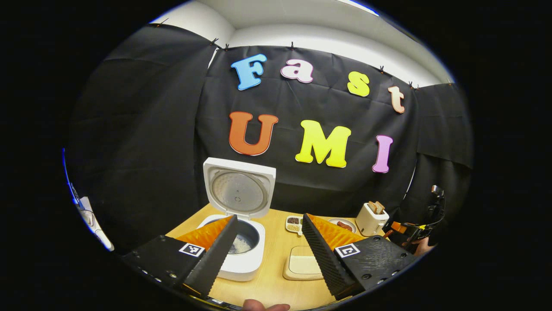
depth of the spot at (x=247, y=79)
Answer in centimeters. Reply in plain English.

Looking through the camera, the spot at (x=247, y=79) is about 77.4 centimeters away.

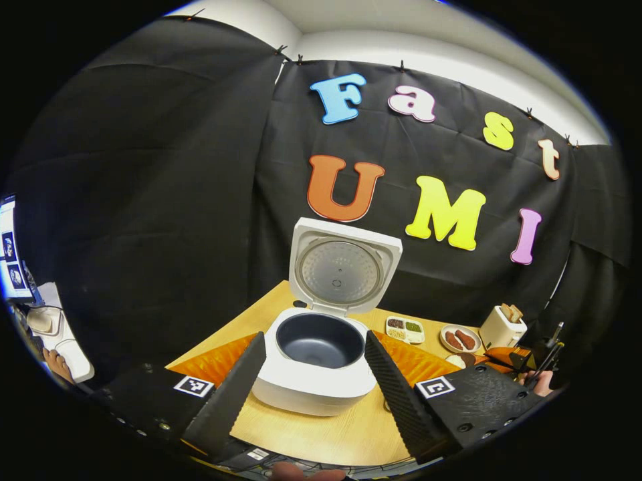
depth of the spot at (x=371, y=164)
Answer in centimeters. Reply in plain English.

Looking through the camera, the spot at (x=371, y=164) is about 79.2 centimeters away.

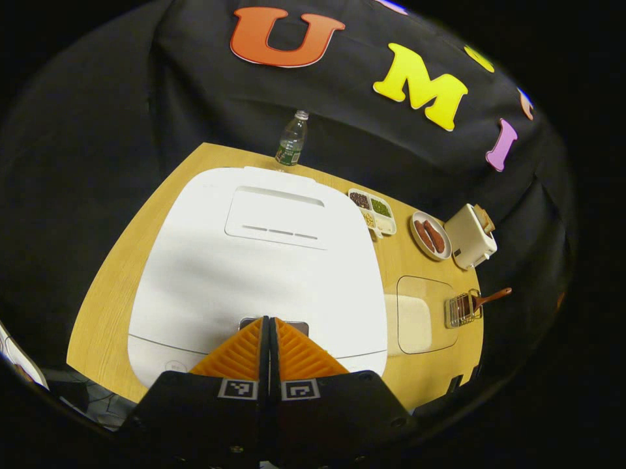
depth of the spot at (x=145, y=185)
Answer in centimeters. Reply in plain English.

Looking through the camera, the spot at (x=145, y=185) is about 53.9 centimeters away.

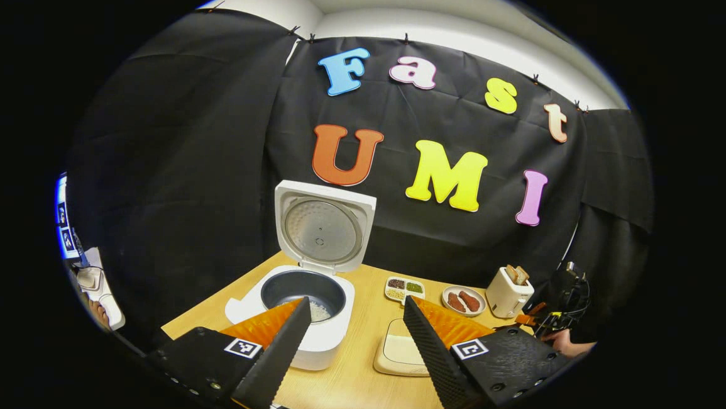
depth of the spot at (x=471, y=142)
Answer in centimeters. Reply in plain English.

Looking through the camera, the spot at (x=471, y=142) is about 72.6 centimeters away.

